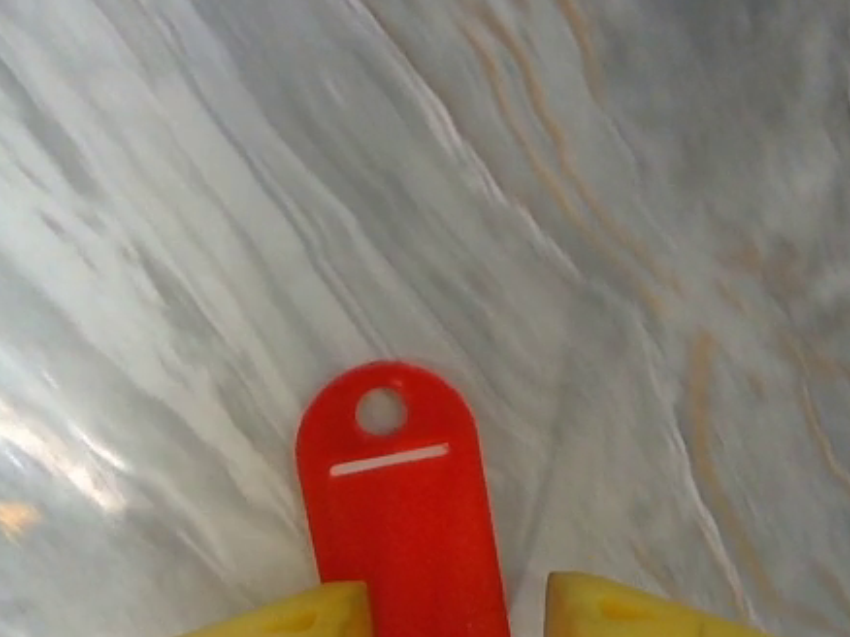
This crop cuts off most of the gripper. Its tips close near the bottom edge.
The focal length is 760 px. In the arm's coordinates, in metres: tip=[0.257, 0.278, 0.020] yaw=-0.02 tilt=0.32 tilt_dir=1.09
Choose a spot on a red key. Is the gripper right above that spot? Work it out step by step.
Red key: at (400, 560)
Going straight down, the gripper lands at: (457, 607)
Offset right in the picture ≈ -0.006 m
Offset up in the picture ≈ 0.007 m
Picture right, in the arm's axes = (cos(yaw), sin(yaw)) = (cos(-0.02), sin(-0.02)) = (1.000, -0.020)
Picture up, in the arm's axes = (-sin(yaw), cos(yaw)) = (0.020, 1.000)
Move = offset right × picture right + offset up × picture up = -0.006 × (1.000, -0.020) + 0.007 × (0.020, 1.000) = (-0.006, 0.007) m
Goal = tip + move = (0.257, 0.278) + (-0.006, 0.007) = (0.251, 0.285) m
Distance to move = √((-0.006)² + 0.007²) = 0.009 m
Lined up (within 0.02 m)? 0.009 < 0.02, so yes
